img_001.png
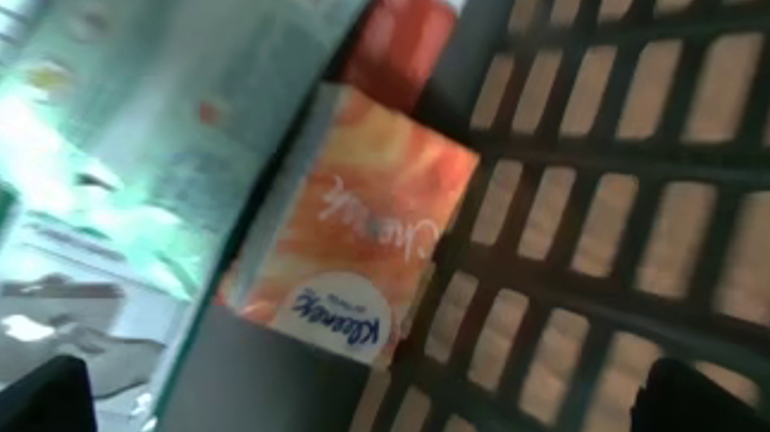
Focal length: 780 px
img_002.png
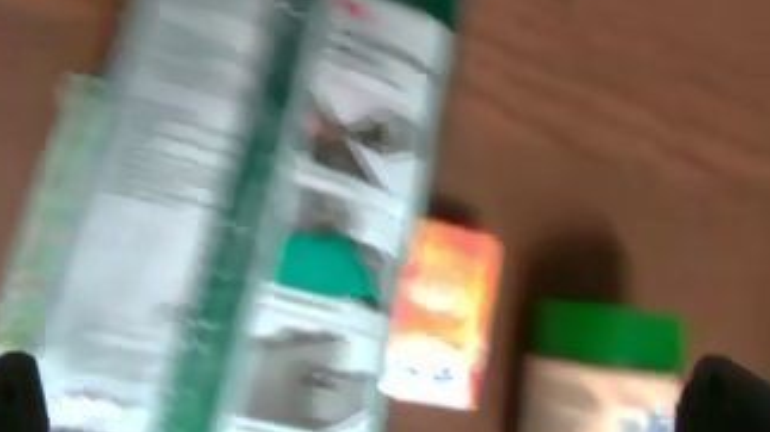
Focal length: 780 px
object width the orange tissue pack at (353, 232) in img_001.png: 0.053 m
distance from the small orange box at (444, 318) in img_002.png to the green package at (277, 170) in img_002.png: 0.097 m
